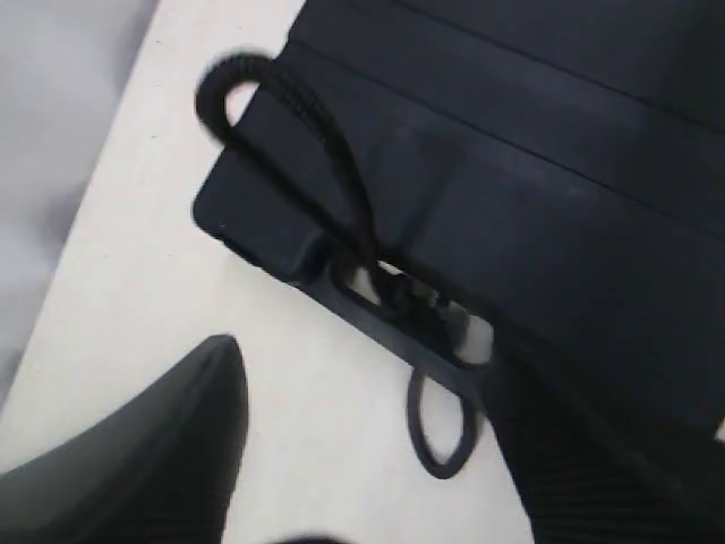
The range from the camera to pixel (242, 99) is 38cm.
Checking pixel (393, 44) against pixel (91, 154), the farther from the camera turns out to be pixel (91, 154).
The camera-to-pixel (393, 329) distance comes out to 28cm.
